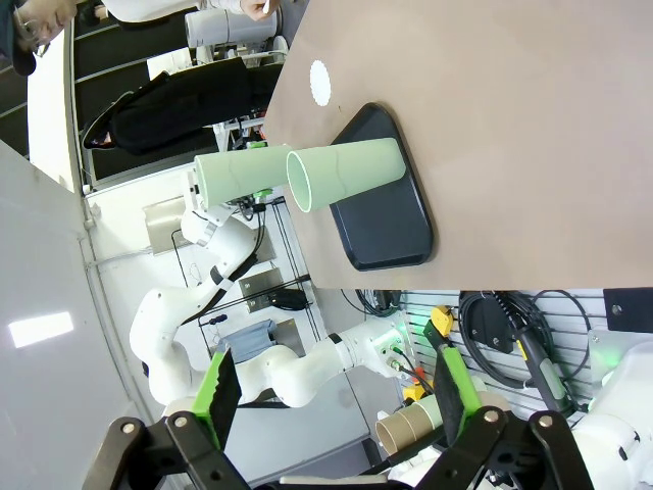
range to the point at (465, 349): 772 millimeters
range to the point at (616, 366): 389 millimeters
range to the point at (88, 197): 3623 millimeters
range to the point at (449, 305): 799 millimeters
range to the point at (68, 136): 3411 millimeters
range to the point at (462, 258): 476 millimeters
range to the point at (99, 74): 3615 millimeters
